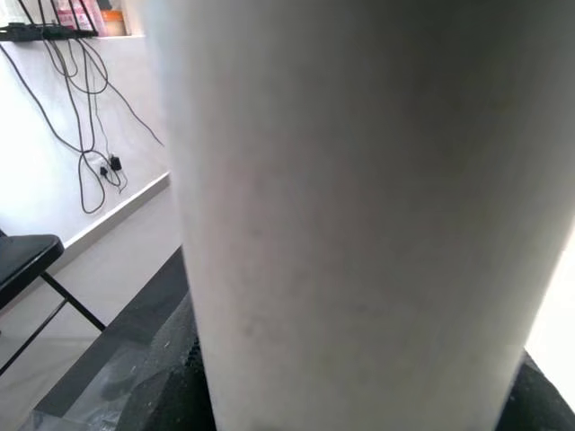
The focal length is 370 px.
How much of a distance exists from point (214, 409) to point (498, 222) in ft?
0.18

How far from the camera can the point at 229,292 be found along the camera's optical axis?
0.05m

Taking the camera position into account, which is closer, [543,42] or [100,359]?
[543,42]

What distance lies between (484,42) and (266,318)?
0.145 ft

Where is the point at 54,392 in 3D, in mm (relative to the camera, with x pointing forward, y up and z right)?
(184, -93, -118)

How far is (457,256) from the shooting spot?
47 millimetres

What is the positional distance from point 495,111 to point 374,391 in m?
0.04

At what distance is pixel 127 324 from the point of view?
222 millimetres

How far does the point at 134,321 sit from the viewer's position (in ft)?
0.74

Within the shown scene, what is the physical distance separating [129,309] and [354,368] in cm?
21.5

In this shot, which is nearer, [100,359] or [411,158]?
[411,158]

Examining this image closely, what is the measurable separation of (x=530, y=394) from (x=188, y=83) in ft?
0.24

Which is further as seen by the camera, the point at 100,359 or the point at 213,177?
the point at 100,359

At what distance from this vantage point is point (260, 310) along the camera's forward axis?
0.05 meters

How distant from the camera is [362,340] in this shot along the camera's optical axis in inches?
2.11

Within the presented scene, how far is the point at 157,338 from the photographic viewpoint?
7.0 cm

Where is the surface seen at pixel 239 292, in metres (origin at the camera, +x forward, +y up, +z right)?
(0.053, -0.012, -0.007)

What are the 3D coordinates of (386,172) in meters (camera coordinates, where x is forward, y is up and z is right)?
(0.043, 0.005, 0.012)

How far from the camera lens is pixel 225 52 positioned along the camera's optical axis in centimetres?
4.1

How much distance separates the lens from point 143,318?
0.743ft

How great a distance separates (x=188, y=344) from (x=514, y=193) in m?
0.06
